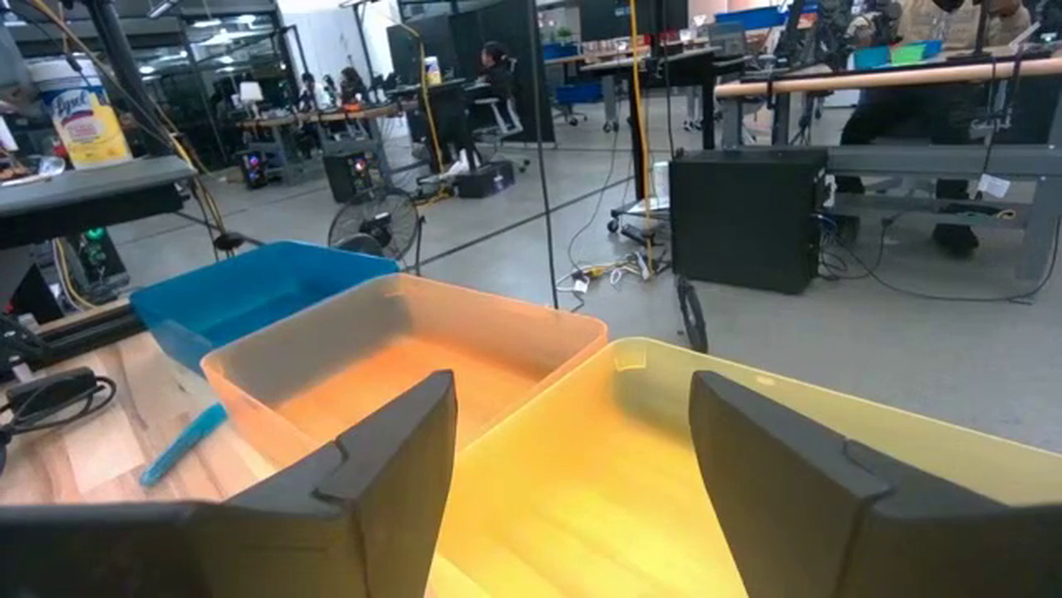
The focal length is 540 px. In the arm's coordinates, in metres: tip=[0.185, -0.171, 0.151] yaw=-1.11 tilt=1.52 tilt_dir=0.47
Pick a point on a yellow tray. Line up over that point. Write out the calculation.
Yellow tray: pixel (581, 517)
Where the gripper would land: below the image
Error right in the image ≈ -0.001 m
Error up in the image ≈ 0.132 m
Image right, in the arm's axes = (cos(yaw), sin(yaw)) = (cos(-1.11), sin(-1.11)) = (0.445, -0.896)
Image up, in the arm's axes = (-sin(yaw), cos(yaw)) = (0.896, 0.445)
Move = error right × image right + error up × image up = -0.001 × (0.445, -0.896) + 0.132 × (0.896, 0.445) = (0.118, 0.060) m
Target = tip + move = (0.185, -0.171) + (0.118, 0.060) = (0.303, -0.111) m
Distance to move = √(0.118² + 0.060²) = 0.132 m
Lined up already (within 0.02 m)? 0.132 ≥ 0.02, so no
